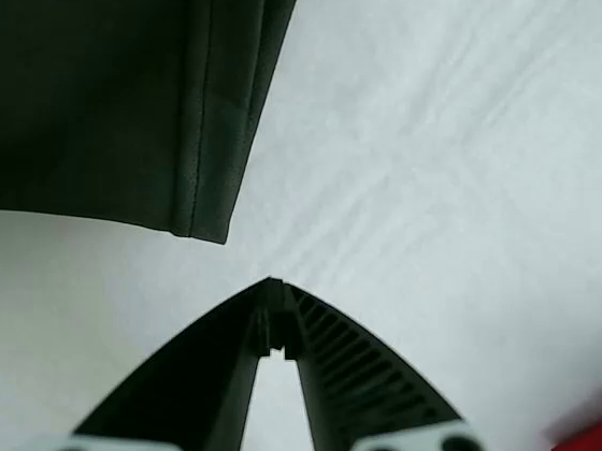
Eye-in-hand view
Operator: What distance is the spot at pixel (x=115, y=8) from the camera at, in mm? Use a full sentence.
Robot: The spot at pixel (x=115, y=8) is at a depth of 127 mm.
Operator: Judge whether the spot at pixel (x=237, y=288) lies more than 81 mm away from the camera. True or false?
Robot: true
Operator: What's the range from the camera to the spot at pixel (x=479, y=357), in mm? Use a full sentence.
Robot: The scene depth at the spot at pixel (x=479, y=357) is 200 mm.
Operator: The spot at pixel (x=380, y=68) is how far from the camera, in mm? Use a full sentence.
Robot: The estimated depth of the spot at pixel (x=380, y=68) from the camera is 143 mm.
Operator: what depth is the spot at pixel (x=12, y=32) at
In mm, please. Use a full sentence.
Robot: Looking through the camera, the spot at pixel (x=12, y=32) is about 129 mm away.
